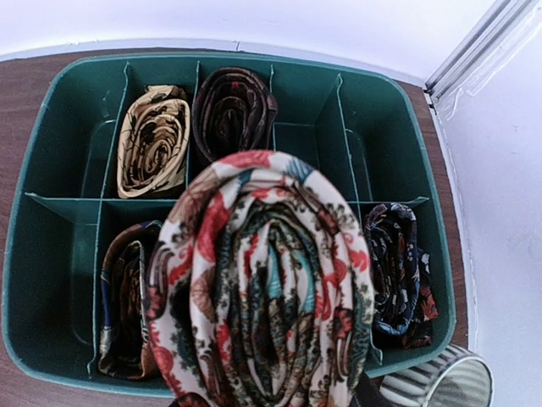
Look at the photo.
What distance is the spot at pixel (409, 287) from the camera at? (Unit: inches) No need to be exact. 7 in
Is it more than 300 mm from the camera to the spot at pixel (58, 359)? no
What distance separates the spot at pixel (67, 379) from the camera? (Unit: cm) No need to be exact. 11 cm
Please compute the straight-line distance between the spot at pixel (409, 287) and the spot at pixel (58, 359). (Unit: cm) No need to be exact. 25 cm
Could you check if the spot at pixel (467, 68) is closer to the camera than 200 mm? no
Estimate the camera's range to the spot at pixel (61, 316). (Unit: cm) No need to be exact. 18 cm
